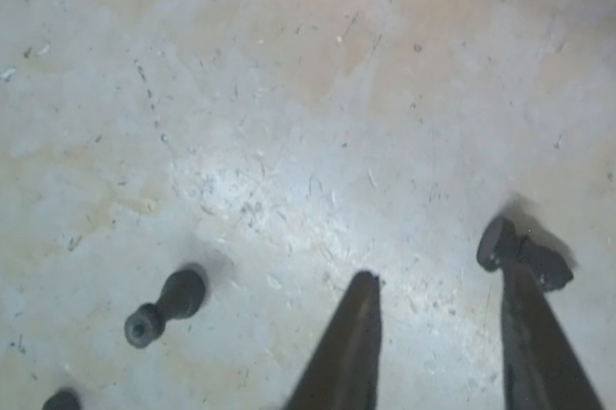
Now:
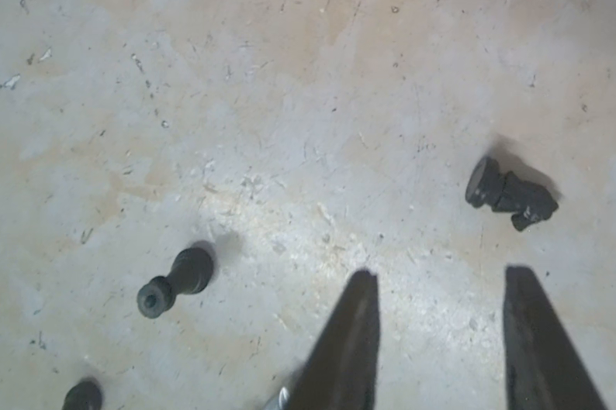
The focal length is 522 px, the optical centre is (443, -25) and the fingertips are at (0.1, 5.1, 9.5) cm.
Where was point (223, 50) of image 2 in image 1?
[232, 68]
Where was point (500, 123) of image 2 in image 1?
[518, 181]
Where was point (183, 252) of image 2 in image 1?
[175, 274]
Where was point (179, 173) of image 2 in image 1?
[176, 191]
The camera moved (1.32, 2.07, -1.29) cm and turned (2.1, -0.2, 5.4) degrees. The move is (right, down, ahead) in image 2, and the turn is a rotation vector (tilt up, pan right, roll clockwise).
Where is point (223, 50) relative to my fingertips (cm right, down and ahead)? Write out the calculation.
Same point in image 1: (232, 68)
Lens distortion: small
Without the rotation = (232, 68) rotated by (-2.1, 0.2, -5.4) degrees = (243, 107)
Shift in y = 107 - 50 = 57 px
Pixels from centre = 107 - (-25) = 132 px
Depth = (focal length * move down - pixels from centre * move ahead) / shift = (522 * 2.07 - 132 * (-1.29)) / 57 = (1080.54 - (-170.28)) / 57 = 1250.82 / 57 = 21.9 cm
Right of the camera ~ -9.2 cm
Down from the camera ~ 2.9 cm
From the fingertips = (right, down, depth) - fingertips = (-9.2, 2.9, 21.9) - (0.1, 5.1, 9.5) = (-9.3, -2.2, 12.4) cm
Between the fingers? no
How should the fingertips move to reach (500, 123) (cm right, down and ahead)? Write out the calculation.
Same point in image 1: (518, 181)
Lens distortion: small
Without the rotation = (518, 181) rotated by (-2.1, 0.2, -5.4) degrees = (541, 195)
Shift in y = 195 - 123 = 72 px
Pixels from centre = 195 - (-25) = 220 px
Depth = (focal length * move down - pixels from centre * move ahead) / shift = (522 * 2.07 - 220 * (-1.29)) / 72 = (1080.54 - (-283.8)) / 72 = 1364.34 / 72 = 18.9 cm
Right of the camera ~ 2.0 cm
Down from the camera ~ 5.0 cm
From the fingertips = (right, down, depth) - fingertips = (2.0, 5.0, 18.9) - (0.1, 5.1, 9.5) = (1.9, -0.1, 9.4) cm
Between the fingers? no
